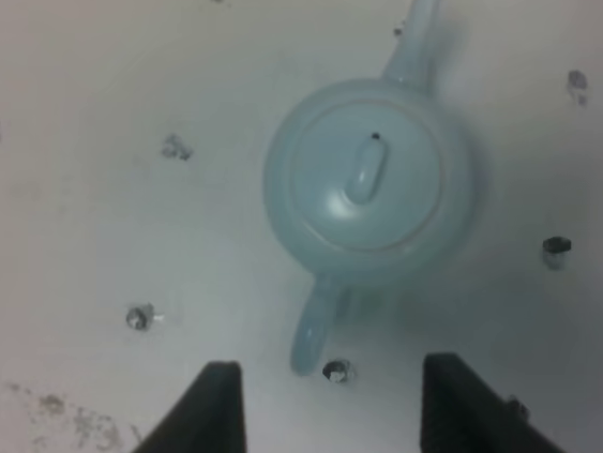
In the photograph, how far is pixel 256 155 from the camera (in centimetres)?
27.3

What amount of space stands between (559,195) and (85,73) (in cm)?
20.6

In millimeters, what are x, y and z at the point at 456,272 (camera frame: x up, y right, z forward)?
(-19, 63, 263)

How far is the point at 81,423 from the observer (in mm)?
268

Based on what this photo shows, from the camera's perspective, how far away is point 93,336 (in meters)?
0.271

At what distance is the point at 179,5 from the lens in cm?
28.1

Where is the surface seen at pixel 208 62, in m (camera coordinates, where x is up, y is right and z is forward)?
(0.070, -0.040, 0.277)

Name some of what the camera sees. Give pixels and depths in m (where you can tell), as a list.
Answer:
- blue porcelain teapot (366, 184)
- loop handle (312, 334): 0.266 m

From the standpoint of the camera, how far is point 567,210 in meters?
0.262

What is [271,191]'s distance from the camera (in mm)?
270

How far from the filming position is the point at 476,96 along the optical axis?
0.882 feet

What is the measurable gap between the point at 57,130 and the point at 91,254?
0.056 m

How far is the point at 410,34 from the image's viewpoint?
0.273 m

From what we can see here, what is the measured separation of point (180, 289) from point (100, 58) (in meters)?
0.106

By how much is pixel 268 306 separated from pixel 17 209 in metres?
0.115
